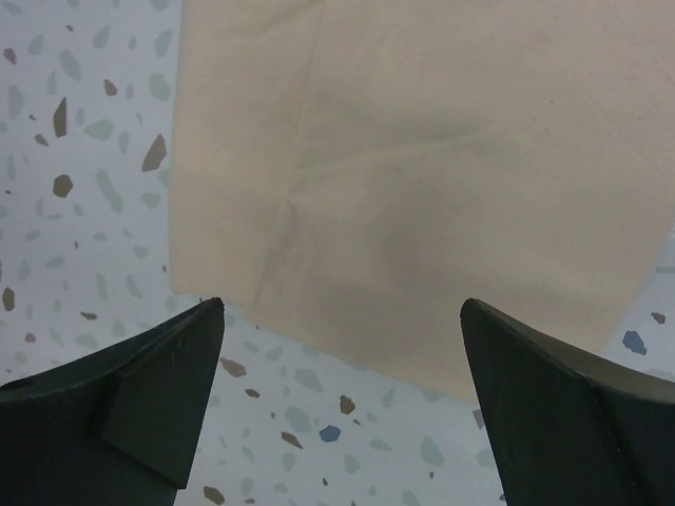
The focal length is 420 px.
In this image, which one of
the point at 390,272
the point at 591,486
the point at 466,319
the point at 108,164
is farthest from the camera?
the point at 108,164

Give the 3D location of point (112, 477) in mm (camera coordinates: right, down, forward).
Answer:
(-45, 42, 79)

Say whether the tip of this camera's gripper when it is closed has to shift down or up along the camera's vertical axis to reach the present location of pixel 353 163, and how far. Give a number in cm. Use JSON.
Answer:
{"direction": "up", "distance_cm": 6.6}

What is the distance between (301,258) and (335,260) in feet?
0.067

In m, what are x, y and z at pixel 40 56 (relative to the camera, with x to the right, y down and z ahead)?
(-0.200, -0.133, 0.268)

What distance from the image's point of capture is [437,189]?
20.5cm

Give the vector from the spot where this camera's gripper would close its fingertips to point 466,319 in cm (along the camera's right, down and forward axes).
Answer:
(4.4, 0.3, -0.4)

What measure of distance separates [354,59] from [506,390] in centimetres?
15.7

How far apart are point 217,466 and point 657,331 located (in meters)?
0.302

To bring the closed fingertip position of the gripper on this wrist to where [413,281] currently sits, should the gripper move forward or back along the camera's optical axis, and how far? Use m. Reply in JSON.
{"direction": "forward", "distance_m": 0.075}

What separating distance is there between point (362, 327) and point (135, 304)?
0.167m

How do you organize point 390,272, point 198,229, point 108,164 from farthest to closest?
point 108,164
point 198,229
point 390,272

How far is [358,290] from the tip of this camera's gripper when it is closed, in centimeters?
8.7

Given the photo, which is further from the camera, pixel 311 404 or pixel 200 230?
pixel 311 404

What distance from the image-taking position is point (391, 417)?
26.7 centimetres

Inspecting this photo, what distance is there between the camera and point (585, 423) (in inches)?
2.87

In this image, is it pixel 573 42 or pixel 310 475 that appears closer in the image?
pixel 573 42

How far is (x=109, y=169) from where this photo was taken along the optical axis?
275mm

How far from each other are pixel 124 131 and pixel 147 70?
4.1cm

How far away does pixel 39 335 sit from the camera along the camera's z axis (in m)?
0.323

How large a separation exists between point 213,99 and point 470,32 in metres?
0.133

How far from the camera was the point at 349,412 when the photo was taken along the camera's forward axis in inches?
10.78

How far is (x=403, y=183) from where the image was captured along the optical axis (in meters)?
0.207

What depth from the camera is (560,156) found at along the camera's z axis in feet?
0.629

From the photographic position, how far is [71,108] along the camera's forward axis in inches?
10.67

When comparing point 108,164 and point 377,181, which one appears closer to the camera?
point 377,181

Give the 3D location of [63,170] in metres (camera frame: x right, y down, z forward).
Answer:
(-0.195, -0.062, 0.283)
